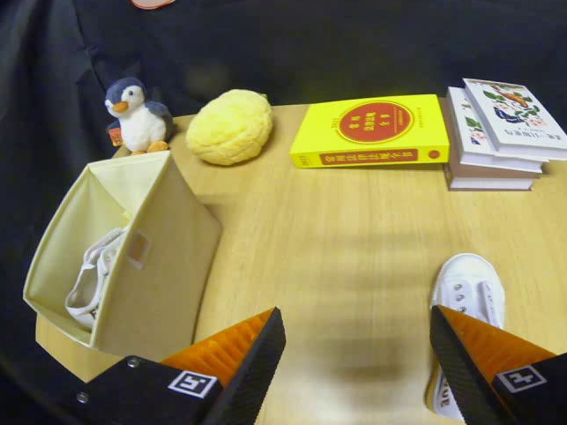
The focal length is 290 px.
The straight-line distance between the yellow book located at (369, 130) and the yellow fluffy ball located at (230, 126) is 23.6 cm.
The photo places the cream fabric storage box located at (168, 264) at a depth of 31.6 cm.
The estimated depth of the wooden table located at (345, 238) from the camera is 38.8 cm.
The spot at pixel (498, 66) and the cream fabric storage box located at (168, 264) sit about 76.7 cm from each other.
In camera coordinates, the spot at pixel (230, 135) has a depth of 47.7 cm.
